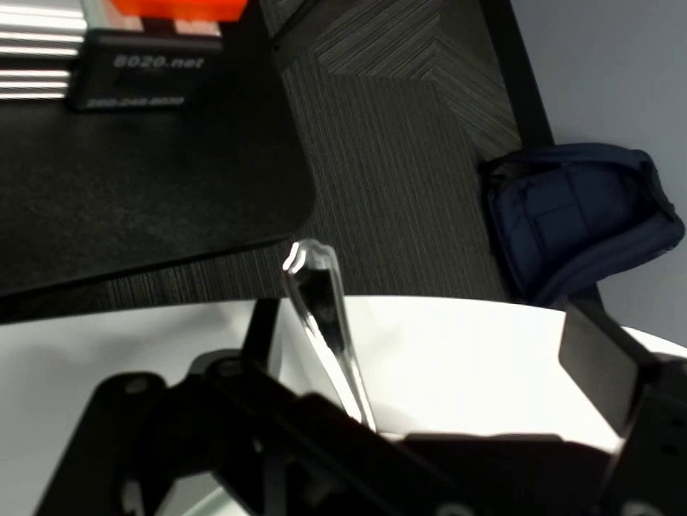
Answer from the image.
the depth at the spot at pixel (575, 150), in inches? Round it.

Approximately 51 inches.

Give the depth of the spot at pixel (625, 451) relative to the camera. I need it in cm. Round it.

Approximately 9 centimeters.

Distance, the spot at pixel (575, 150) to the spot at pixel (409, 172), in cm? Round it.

Approximately 41 centimeters.

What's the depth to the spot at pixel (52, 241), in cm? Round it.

Approximately 14 centimeters.

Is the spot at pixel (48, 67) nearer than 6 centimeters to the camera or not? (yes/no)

No.

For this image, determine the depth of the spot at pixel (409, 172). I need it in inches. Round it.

Approximately 49 inches.

